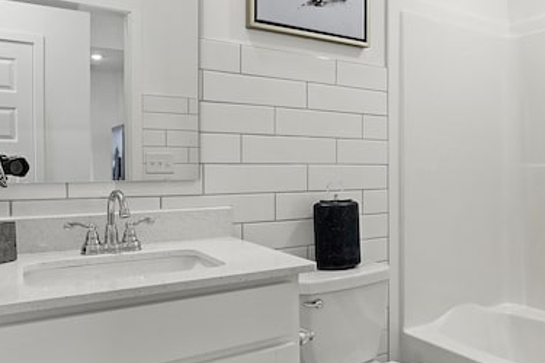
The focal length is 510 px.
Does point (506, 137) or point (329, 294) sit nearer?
point (329, 294)

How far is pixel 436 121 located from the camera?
2256 mm

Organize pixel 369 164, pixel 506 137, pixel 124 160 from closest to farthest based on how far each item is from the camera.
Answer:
pixel 124 160, pixel 369 164, pixel 506 137

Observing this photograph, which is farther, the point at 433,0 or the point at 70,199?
the point at 433,0

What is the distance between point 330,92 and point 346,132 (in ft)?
0.58

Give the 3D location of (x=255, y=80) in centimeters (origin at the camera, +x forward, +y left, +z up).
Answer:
(186, 6, 36)

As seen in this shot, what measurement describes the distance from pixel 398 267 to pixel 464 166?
60 centimetres

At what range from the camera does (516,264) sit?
8.19 feet

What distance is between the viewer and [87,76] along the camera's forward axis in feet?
5.27

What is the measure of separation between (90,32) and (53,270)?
0.70m

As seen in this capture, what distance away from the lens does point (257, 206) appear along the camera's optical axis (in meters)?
1.88

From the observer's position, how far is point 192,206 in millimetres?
1763

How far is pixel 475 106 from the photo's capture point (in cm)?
239

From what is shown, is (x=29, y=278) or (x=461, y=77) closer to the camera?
(x=29, y=278)

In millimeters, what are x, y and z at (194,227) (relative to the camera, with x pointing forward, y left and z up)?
(1740, 249, -148)

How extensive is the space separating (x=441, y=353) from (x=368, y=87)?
3.65ft

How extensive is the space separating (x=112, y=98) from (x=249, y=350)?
2.88ft

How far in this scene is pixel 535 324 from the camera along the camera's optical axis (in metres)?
2.29

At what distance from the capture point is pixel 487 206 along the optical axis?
2.43m

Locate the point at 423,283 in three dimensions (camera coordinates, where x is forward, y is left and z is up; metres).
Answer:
(2.22, -0.67, -0.45)

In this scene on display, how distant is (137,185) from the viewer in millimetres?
1685

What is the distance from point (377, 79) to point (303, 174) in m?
0.54

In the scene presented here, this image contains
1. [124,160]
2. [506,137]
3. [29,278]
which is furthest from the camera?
[506,137]
